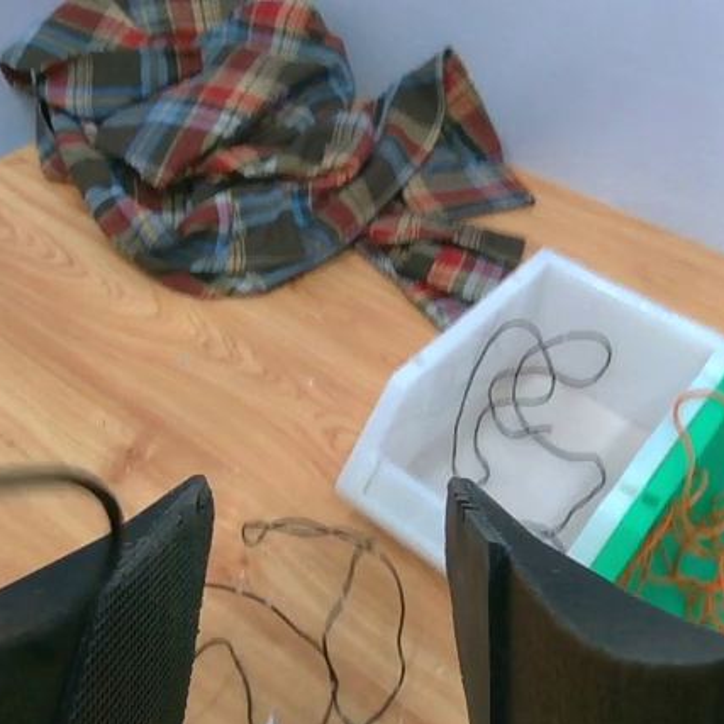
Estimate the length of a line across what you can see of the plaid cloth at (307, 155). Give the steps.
Actual span ≈ 40.0 cm
Endpoints: (37, 120), (521, 184)
Span in pixels = √((521 - 37)² + (184 - 120)²) = 488 px
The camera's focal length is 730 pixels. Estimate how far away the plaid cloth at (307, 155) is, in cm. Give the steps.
Depth = focal length × actual span / span in pixels = 730 × 40.0 / 488 = 59.8 cm
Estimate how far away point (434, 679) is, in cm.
33.0
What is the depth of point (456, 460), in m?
0.409
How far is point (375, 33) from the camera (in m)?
0.636
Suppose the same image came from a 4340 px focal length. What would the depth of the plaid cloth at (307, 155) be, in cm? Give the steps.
Depth = focal length × actual span / span in pixels = 4340 × 40.0 / 488 = 355.7 cm
